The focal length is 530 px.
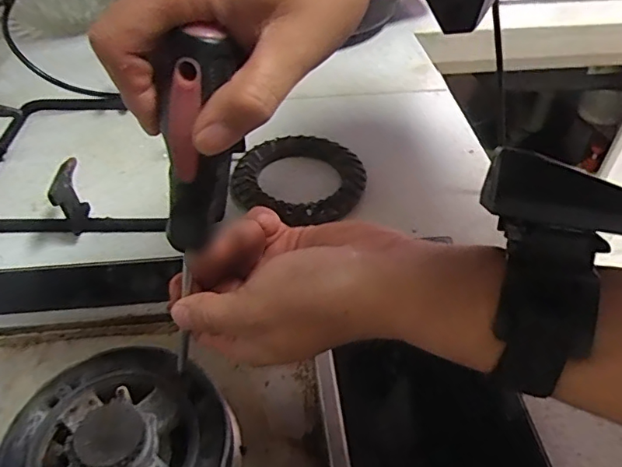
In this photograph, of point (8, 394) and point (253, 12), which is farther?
point (8, 394)

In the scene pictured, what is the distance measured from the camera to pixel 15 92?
605 millimetres

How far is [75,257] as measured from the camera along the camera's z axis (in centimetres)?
42.4

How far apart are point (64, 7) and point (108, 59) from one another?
582 mm

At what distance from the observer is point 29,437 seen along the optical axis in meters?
0.296

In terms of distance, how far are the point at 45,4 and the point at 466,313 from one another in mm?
674

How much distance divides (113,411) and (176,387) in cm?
3.9

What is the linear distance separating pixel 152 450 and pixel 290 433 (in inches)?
3.27

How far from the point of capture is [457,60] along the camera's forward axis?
77.6 centimetres

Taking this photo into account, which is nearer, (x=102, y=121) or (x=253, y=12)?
(x=253, y=12)

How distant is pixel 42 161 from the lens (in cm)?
51.6

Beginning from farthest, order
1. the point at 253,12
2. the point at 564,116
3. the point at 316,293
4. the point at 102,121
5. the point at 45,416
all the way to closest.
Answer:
1. the point at 564,116
2. the point at 102,121
3. the point at 45,416
4. the point at 316,293
5. the point at 253,12

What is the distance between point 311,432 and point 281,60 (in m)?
0.227

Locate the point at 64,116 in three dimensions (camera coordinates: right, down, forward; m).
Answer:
(-0.268, -0.127, 0.571)

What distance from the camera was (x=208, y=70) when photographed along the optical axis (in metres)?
0.207

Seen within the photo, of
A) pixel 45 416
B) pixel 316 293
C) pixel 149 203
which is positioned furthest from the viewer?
pixel 149 203

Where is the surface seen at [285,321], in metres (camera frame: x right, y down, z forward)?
(-0.011, 0.040, 0.237)

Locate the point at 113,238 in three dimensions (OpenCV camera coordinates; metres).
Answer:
(-0.168, 0.004, 0.449)

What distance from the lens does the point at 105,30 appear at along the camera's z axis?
0.640 feet

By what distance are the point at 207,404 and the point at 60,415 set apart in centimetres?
8.4

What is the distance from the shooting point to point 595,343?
0.197 m

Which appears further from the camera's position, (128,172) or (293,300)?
(128,172)

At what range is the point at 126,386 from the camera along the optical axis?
318 mm
